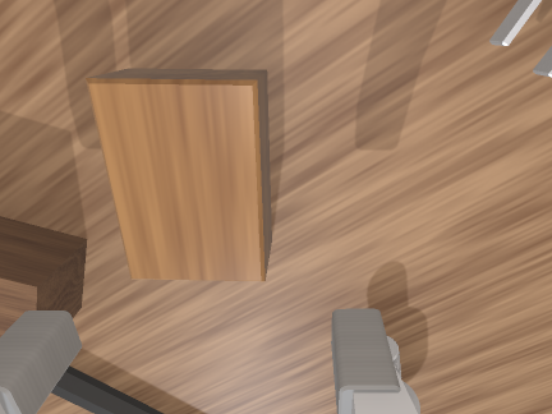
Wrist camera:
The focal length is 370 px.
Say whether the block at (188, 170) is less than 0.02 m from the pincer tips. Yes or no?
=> No
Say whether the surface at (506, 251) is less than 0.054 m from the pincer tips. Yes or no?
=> No
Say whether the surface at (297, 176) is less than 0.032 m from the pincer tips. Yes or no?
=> No
